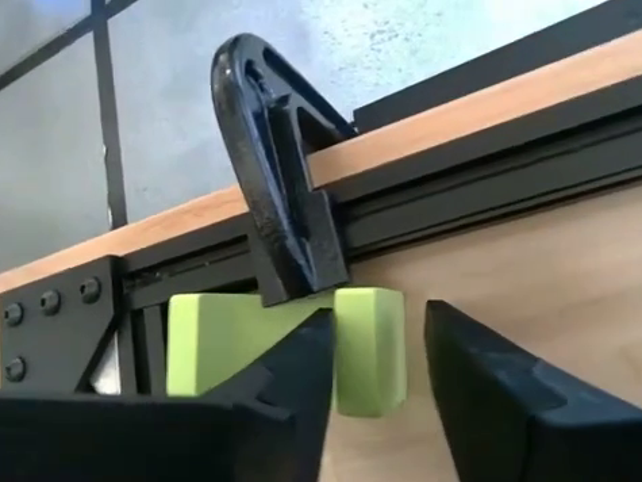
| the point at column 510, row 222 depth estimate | 12.4 centimeters. |
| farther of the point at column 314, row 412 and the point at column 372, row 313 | The point at column 372, row 313. |
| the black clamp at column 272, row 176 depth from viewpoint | 11.3 centimeters. |
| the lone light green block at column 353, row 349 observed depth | 10.1 centimeters. |
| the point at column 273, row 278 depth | 11.8 centimeters. |
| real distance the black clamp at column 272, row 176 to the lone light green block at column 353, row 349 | 4.8 centimeters. |
